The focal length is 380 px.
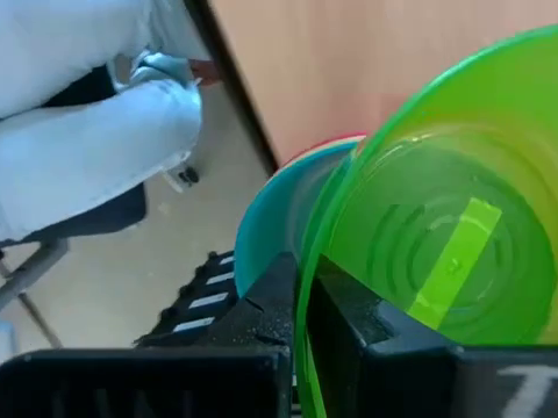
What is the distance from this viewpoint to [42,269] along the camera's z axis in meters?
0.74

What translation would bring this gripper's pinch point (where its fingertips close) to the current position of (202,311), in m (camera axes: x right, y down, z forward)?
(-0.073, 0.070, 0.215)

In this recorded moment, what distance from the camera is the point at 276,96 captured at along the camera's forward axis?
18.5cm

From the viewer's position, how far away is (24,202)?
0.53 m

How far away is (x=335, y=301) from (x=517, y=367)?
40 mm

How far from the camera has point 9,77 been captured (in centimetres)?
52.1

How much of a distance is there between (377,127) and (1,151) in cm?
54.7

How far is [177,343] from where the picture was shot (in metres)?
0.32

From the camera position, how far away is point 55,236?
643 millimetres

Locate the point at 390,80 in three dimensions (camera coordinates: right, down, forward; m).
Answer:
(0.050, -0.058, 0.171)

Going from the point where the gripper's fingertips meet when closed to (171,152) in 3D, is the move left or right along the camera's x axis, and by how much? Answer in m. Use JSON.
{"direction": "left", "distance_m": 0.165}

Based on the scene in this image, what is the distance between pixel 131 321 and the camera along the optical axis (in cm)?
139.6

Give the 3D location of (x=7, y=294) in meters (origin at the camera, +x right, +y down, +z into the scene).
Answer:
(-0.507, 0.160, 0.693)

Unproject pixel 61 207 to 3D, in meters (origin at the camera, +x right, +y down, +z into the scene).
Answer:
(-0.320, -0.003, 0.548)

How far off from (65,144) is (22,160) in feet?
0.21

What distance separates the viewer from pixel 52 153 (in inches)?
20.38

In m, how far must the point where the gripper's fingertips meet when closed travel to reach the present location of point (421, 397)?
0.07

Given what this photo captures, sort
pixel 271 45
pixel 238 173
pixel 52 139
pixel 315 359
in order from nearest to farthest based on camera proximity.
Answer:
pixel 315 359
pixel 271 45
pixel 52 139
pixel 238 173

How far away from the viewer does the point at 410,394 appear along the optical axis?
0.04 meters

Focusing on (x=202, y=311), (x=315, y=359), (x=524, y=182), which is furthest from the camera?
(x=202, y=311)

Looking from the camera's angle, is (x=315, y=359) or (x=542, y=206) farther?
(x=542, y=206)

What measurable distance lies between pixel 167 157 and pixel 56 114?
0.565 feet

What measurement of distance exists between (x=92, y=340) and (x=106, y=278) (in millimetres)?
383

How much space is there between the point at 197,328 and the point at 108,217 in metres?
0.41

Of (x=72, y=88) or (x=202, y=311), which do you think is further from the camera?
(x=72, y=88)

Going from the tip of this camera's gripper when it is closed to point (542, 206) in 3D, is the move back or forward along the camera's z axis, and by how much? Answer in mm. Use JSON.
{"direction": "forward", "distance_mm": 26}

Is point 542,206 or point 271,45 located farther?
point 271,45
